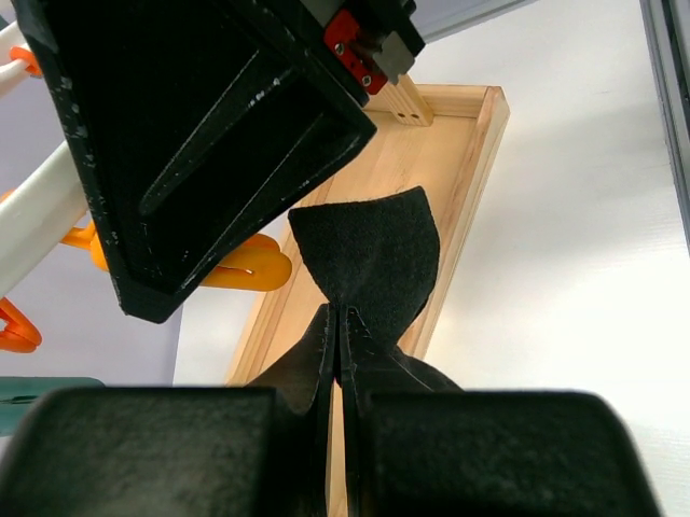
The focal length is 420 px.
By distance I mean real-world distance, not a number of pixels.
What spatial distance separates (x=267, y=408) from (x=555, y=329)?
1.477ft

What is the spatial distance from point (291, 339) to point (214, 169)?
50.7 centimetres

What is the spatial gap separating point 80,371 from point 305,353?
62.2cm

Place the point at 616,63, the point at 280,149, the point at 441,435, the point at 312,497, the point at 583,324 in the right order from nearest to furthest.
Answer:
the point at 441,435 → the point at 312,497 → the point at 280,149 → the point at 583,324 → the point at 616,63

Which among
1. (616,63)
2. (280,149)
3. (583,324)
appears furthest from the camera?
(616,63)

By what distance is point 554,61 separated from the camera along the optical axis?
1.627ft

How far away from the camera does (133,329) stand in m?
0.66

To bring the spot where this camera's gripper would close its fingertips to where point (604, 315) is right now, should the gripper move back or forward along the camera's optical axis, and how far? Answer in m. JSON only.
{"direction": "forward", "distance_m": 0.256}

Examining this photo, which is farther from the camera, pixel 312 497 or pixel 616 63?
pixel 616 63

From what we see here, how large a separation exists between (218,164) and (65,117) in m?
0.03

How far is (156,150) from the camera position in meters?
0.09

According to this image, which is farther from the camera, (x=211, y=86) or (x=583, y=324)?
(x=583, y=324)

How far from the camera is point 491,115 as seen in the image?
0.47 meters

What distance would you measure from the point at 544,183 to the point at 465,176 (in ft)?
0.29

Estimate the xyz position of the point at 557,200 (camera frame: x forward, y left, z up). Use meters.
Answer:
(0.454, -0.230, 0.067)

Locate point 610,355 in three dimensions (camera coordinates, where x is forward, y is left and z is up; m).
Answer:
(0.394, -0.250, -0.089)

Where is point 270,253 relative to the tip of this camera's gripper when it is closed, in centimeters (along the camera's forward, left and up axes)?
(-1.7, 2.2, 2.2)

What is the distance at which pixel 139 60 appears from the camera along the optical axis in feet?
0.25

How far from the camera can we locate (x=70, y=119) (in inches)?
2.92

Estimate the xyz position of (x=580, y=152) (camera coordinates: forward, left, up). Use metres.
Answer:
(0.455, -0.255, 0.120)

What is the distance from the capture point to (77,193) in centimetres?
11.1

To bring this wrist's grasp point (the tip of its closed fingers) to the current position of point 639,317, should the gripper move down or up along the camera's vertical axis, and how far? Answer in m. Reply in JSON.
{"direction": "down", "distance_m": 0.032}

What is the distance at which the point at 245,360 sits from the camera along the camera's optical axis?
1.911 feet

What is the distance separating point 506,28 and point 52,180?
59.2cm

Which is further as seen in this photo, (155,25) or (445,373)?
(445,373)

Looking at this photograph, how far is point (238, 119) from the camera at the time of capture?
8.6 centimetres

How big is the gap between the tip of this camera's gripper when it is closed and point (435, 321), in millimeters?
356
